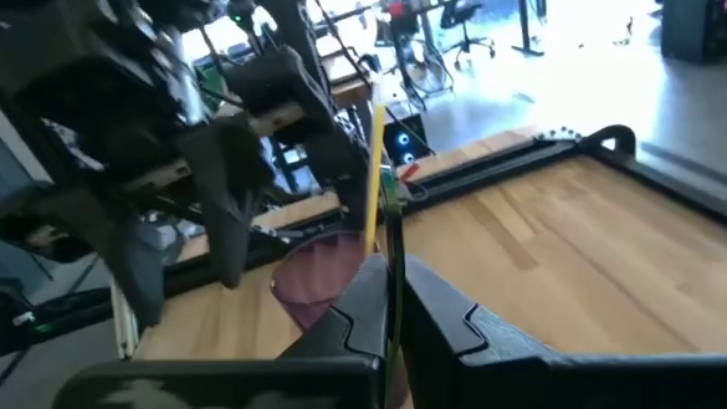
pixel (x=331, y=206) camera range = 2.4ft.
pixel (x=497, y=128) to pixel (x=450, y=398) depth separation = 9.1ft.
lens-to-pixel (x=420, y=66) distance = 13.4ft.
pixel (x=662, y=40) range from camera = 9.6ft.
